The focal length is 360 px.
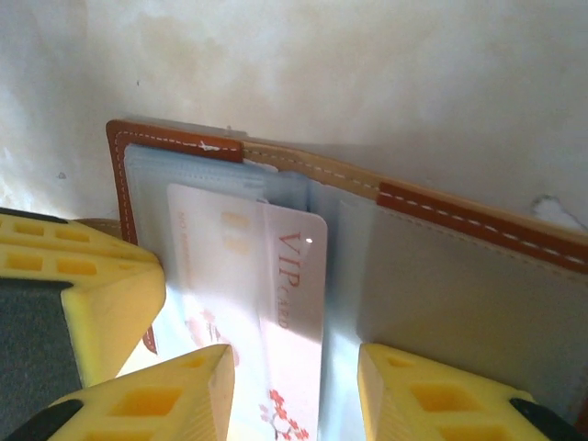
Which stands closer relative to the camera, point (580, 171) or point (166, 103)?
point (580, 171)

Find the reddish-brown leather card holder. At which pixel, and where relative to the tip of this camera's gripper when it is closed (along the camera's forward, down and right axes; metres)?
(459,276), offset (-0.016, -0.024, 0.035)

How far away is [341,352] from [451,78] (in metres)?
0.074

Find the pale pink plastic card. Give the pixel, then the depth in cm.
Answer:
(248, 276), 10.4 cm

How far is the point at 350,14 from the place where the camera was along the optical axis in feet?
0.253

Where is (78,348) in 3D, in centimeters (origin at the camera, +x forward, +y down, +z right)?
(9.1, 3.2, -5.5)

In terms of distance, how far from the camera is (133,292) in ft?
0.351

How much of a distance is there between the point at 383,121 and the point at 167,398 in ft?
0.243

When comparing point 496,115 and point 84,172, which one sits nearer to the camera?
point 496,115

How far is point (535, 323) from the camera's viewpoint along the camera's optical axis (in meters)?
0.072

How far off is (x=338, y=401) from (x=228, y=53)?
10.5cm

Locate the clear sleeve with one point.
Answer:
(344,276)

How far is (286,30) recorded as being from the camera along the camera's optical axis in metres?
0.085

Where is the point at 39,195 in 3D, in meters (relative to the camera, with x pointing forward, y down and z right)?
(0.177, -0.014, -0.126)

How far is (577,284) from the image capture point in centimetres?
6.6

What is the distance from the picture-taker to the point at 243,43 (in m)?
0.092

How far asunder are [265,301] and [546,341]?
0.220 ft

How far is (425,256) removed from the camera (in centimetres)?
8.0

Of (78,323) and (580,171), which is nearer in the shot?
(580,171)

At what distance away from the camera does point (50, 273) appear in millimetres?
91
